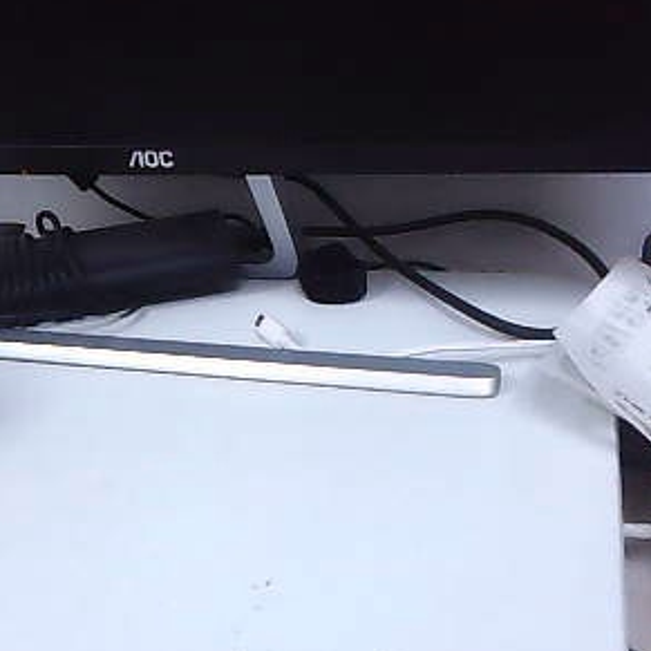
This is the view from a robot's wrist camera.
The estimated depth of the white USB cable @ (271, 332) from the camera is 515 millimetres.
